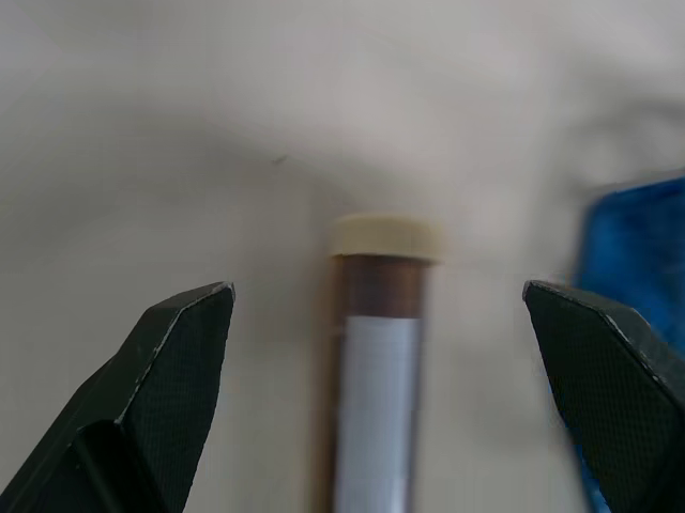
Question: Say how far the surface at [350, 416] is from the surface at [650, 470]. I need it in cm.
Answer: 7.4 centimeters

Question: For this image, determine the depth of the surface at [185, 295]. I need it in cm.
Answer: 8.5 centimeters

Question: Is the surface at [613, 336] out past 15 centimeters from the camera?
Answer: No

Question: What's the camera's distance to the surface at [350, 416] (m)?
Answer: 0.119 meters

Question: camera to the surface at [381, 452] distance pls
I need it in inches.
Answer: 4.7 inches

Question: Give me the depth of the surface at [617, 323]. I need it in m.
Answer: 0.070 meters

